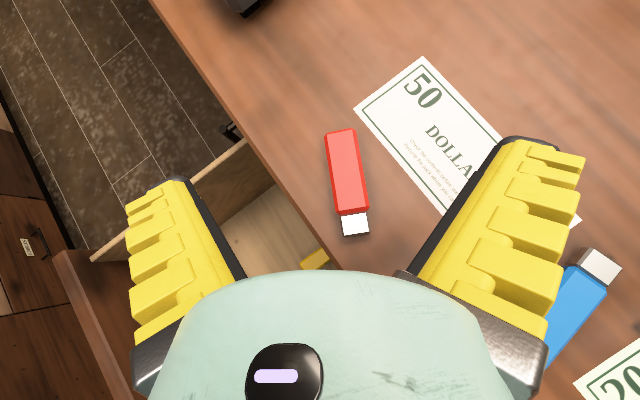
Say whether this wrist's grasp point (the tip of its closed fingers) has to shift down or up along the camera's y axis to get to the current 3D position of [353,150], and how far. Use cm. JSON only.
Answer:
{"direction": "up", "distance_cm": 3.1}

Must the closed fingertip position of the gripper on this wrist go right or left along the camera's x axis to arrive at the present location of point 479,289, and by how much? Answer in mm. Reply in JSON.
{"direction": "right", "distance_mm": 25}

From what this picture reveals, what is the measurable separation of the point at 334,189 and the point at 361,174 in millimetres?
22

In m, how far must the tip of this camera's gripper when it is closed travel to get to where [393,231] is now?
0.101

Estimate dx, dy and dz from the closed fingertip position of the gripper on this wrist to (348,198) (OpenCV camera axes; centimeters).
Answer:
(1.4, 0.4, 8.3)

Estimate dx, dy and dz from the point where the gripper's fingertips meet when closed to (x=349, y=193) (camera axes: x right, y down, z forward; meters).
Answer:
(0.014, 0.000, 0.083)

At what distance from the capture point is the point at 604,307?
6.94 inches

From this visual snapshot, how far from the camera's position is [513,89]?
0.205 m

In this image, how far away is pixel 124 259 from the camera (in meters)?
0.357

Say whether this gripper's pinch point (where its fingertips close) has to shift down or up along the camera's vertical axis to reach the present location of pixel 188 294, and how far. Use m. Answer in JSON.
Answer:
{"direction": "down", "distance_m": 0.027}

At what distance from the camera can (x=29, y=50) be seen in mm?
1558

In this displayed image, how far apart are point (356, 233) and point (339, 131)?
0.245ft

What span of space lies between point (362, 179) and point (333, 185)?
21mm

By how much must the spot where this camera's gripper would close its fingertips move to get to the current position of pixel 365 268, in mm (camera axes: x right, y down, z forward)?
(26, 53, 86)

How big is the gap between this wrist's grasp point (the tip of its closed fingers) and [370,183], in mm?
99

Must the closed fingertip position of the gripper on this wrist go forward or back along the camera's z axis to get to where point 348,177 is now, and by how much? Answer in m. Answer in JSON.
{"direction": "forward", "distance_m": 0.085}

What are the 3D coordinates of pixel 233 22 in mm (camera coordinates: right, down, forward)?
(-76, -156, 254)

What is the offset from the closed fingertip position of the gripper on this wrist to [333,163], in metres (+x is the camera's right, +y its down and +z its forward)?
(0.003, -0.021, 0.089)

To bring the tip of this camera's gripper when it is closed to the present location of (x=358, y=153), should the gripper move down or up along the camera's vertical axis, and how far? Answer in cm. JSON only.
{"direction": "up", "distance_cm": 2.9}

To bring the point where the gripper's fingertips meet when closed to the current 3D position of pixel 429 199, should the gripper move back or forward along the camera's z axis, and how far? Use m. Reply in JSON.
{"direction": "forward", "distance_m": 0.085}
